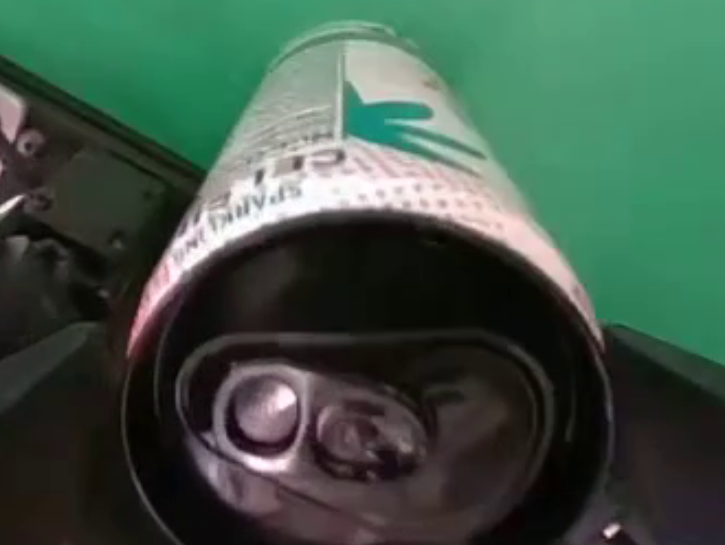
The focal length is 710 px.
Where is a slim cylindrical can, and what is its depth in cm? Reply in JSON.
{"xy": [359, 332], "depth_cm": 8.0}
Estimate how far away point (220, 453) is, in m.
0.085
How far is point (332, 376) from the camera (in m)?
0.081
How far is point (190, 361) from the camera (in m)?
0.083
